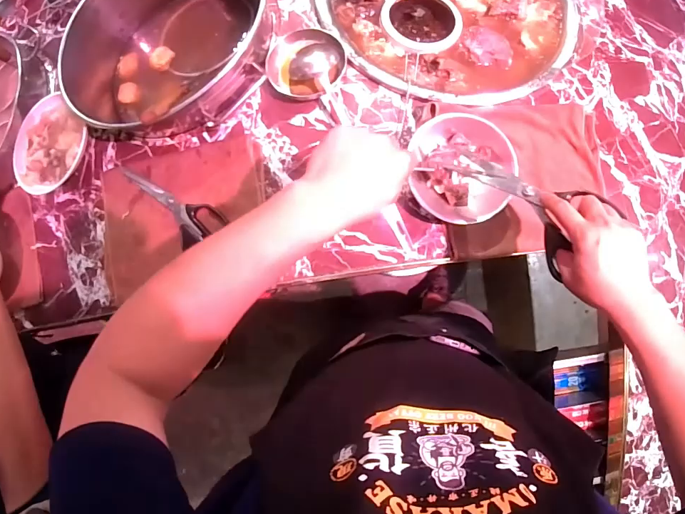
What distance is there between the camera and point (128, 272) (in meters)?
0.648

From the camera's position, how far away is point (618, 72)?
1.990ft

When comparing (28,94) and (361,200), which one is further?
(28,94)

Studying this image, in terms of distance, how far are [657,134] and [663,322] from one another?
0.460 m

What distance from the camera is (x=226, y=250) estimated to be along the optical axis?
338 millimetres

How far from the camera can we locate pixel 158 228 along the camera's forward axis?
0.640 m

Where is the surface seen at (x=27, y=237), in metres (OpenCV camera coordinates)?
(-0.592, -0.057, 0.666)

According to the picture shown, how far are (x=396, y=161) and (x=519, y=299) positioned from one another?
46.05 inches

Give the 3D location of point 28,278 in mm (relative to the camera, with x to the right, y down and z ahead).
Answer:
(-584, 19, 658)

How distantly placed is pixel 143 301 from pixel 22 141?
0.561 metres

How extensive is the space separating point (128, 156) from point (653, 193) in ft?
2.880

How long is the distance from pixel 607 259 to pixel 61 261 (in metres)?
0.808

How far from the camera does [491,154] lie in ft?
1.913

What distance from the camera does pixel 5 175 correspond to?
63.5cm

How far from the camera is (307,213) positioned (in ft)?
1.193

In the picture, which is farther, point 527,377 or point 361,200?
point 527,377

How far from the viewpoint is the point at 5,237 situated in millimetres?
664

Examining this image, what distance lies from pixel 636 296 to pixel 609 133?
391 millimetres

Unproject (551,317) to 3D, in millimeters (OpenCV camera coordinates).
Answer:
(716, 194, 1368)

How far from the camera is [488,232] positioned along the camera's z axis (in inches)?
24.10
